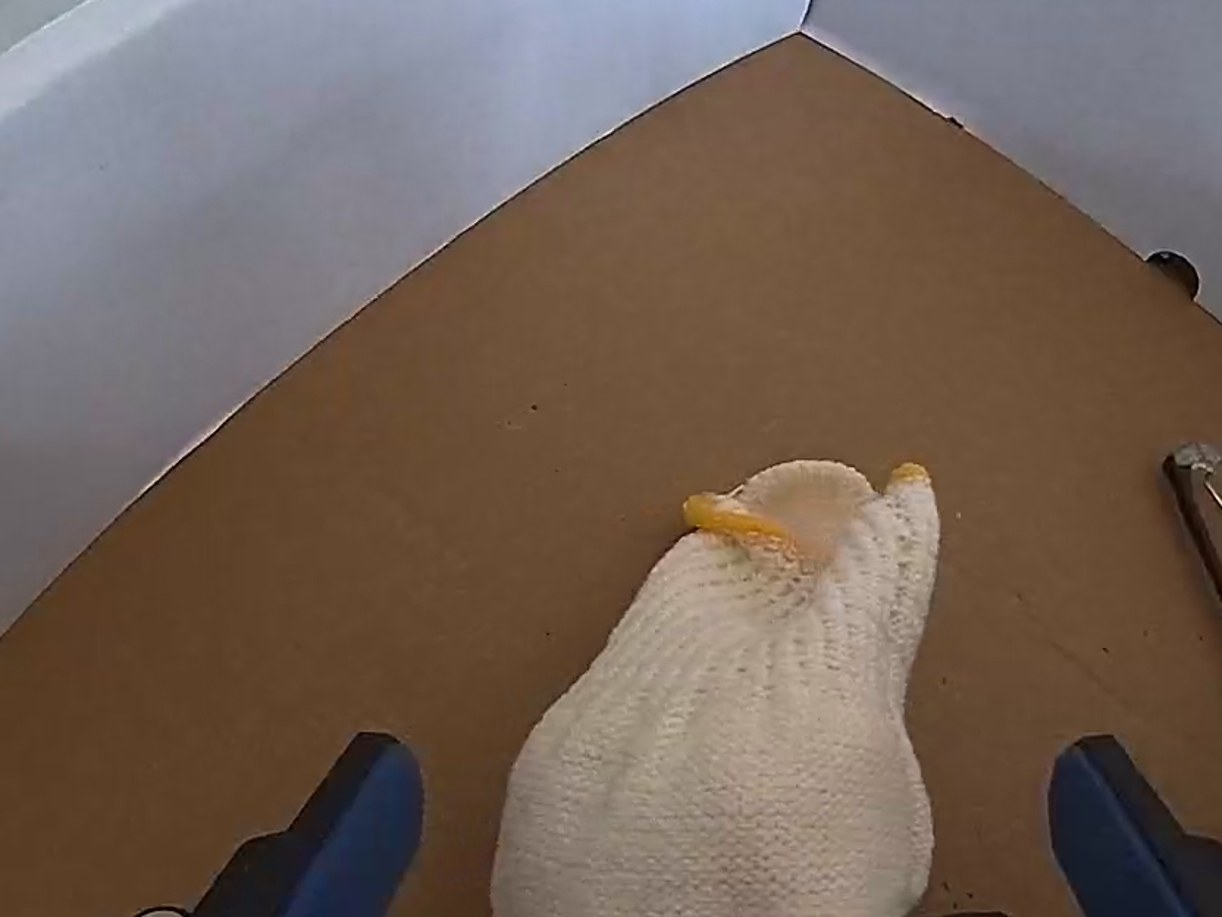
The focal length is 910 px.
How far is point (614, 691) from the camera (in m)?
0.12
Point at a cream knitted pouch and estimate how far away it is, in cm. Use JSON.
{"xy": [713, 854], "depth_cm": 10.2}
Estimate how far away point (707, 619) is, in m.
0.13
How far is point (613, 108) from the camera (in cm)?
21.3
